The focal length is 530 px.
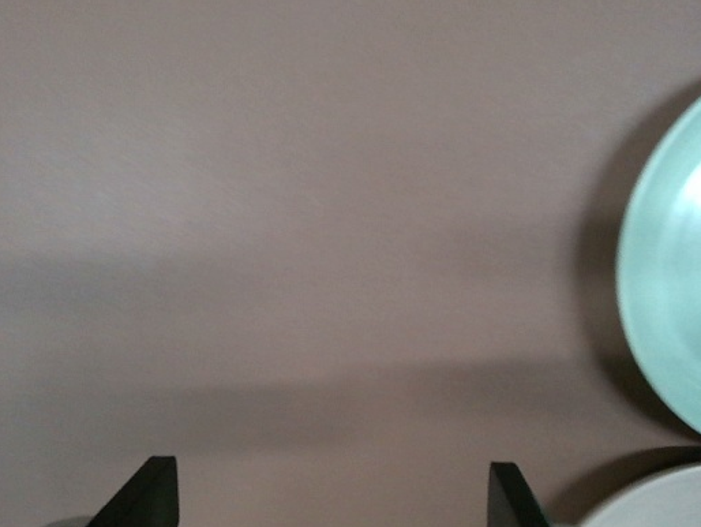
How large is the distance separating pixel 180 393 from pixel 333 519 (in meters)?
0.110

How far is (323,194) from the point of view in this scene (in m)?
0.272

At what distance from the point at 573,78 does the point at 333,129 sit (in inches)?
4.72

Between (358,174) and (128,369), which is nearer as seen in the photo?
(358,174)

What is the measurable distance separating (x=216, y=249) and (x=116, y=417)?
0.112 metres

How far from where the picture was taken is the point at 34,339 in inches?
11.51

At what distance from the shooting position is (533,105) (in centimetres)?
25.9

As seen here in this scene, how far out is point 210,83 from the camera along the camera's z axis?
0.272 meters

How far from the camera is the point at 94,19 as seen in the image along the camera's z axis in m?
0.273

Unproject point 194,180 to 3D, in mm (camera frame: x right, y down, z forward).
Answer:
(-80, -42, 277)

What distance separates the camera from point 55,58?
277 mm

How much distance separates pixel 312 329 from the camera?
28.0 centimetres

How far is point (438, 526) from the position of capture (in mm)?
284

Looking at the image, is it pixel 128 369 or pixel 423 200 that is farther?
pixel 128 369

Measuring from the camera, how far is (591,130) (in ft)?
0.847

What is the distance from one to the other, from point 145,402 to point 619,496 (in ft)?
0.837

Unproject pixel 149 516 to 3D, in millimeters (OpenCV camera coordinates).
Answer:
(-51, 64, 132)

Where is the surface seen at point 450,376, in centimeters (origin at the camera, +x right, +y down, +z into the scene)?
(5.3, 6.0, 27.6)

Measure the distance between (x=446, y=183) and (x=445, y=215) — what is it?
0.62 inches

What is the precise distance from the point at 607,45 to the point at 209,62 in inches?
7.69
